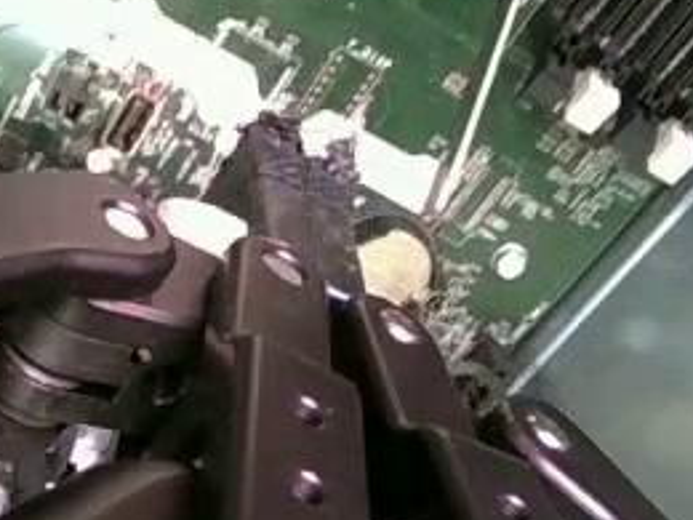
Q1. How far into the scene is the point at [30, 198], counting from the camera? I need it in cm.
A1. 10.6cm

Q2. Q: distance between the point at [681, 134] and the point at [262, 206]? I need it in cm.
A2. 10.0cm

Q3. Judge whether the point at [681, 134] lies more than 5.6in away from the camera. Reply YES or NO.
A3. YES

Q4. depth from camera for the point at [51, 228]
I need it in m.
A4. 0.104m

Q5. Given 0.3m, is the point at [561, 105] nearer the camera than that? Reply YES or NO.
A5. YES

